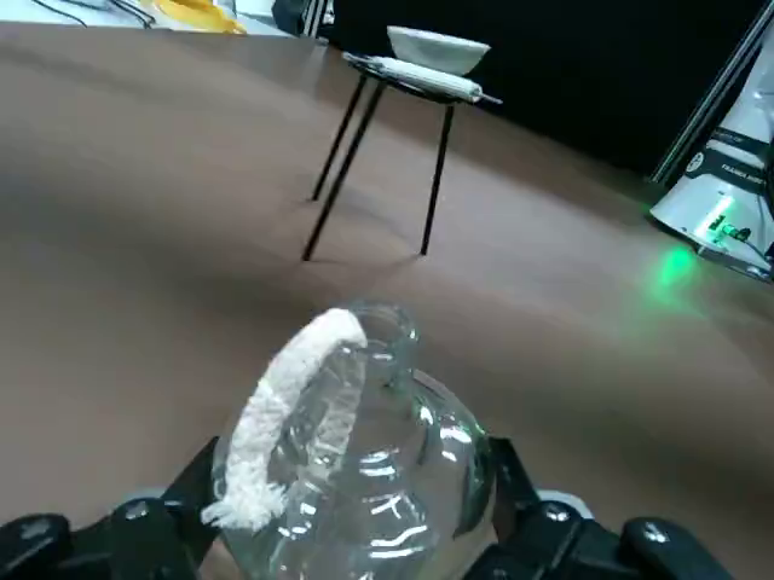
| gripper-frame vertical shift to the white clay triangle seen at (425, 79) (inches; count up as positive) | +7 |
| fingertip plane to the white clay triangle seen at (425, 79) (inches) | 6 |
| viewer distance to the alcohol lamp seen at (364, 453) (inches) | 5 |
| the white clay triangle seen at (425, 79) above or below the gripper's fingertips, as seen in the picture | above |
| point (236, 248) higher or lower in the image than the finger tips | higher |
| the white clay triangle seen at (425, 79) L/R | right |
